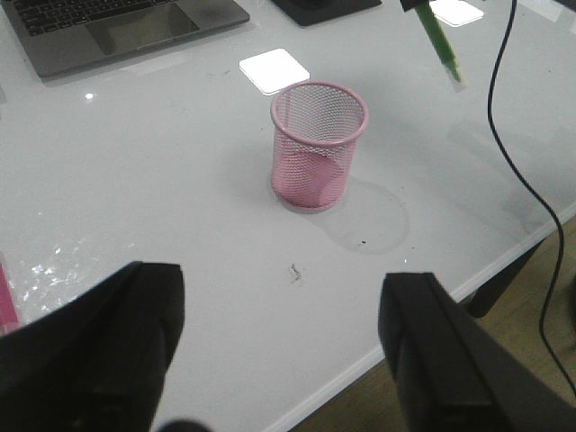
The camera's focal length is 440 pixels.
Depth of the point at (145, 290) from the viewer?
It's about 9.9cm away.
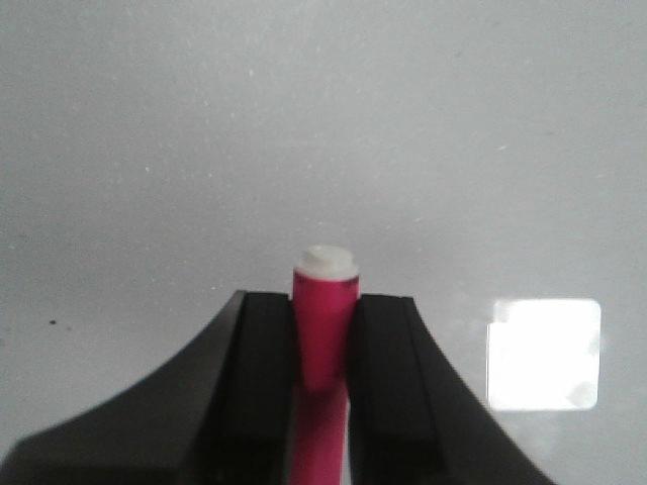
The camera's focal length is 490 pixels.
Depth of the point at (19, 144) from the viewer?
It's about 16.0cm away.
